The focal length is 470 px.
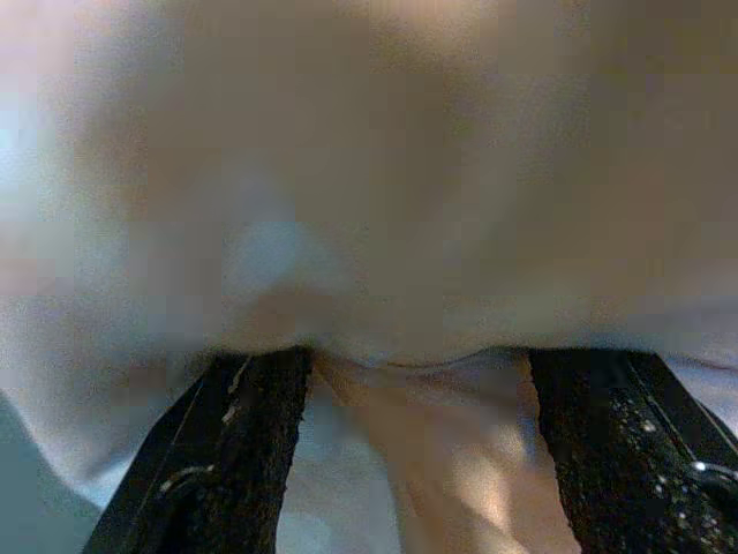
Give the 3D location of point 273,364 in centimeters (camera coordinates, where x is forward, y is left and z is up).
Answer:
(7.7, 1.6, -1.4)

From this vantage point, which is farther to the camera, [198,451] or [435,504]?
[435,504]

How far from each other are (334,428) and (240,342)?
30 millimetres

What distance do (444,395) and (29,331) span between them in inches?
2.78

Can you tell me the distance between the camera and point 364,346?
0.085 metres

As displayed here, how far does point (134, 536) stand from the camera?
56 millimetres

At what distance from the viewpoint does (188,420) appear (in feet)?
0.221

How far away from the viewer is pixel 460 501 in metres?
0.095

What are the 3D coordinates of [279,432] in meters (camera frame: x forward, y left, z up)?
(0.078, 0.015, -0.026)

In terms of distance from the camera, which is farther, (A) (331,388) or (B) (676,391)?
(A) (331,388)

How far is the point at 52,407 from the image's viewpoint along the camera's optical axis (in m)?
0.079

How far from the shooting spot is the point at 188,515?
0.059 m

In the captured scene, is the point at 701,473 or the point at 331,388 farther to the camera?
the point at 331,388

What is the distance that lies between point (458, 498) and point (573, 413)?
3.4 centimetres

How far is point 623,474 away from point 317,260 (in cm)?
5.2

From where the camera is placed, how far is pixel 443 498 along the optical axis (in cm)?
9.5

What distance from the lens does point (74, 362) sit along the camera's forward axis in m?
0.073

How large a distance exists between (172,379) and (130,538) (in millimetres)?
27

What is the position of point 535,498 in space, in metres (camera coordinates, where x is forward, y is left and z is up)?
(0.089, -0.032, -0.042)

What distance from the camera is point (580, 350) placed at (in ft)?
0.249
